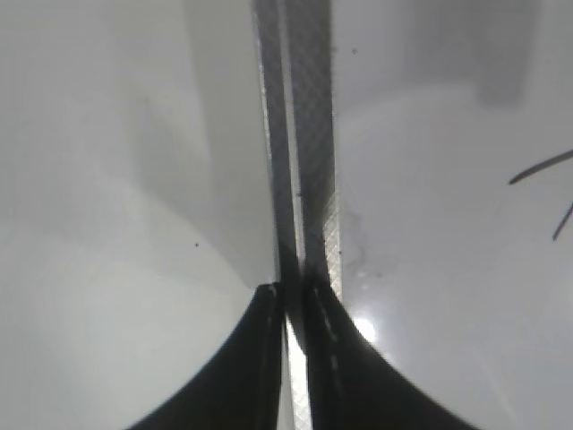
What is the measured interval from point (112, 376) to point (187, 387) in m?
0.077

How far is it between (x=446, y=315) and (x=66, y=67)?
0.119 metres

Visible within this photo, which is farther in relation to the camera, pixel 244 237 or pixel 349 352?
pixel 244 237

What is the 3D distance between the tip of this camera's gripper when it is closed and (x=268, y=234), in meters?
0.027

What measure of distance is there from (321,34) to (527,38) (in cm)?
4.7

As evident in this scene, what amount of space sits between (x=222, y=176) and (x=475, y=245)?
0.232ft

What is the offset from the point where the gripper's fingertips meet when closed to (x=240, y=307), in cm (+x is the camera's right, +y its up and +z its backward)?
(-1.6, 0.4, -0.8)

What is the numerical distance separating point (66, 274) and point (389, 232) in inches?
3.47

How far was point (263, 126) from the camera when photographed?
0.107 metres

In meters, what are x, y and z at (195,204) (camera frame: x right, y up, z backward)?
(-0.024, -0.001, -0.114)

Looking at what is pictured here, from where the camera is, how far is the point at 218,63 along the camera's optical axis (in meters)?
0.101

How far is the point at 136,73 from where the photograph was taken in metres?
0.101

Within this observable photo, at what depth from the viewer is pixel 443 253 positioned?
122 millimetres

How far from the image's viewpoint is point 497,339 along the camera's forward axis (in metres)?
0.133

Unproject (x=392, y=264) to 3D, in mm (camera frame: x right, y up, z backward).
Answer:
(30, -18, -123)

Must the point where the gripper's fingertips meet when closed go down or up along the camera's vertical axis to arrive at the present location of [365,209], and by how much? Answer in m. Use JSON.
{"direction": "up", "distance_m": 0.033}

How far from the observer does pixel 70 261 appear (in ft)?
0.392

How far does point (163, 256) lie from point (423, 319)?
77 millimetres

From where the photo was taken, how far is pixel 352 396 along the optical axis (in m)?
0.069

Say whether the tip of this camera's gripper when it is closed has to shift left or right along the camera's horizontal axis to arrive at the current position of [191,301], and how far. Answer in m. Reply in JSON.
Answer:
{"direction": "left", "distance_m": 0.030}

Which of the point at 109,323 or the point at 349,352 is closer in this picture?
the point at 349,352

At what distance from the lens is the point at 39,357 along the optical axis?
0.131 meters

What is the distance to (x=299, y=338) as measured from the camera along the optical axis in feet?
0.428

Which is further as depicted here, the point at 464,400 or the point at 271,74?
the point at 464,400

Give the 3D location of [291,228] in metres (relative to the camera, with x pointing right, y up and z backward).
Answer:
(0.001, -0.008, -0.117)
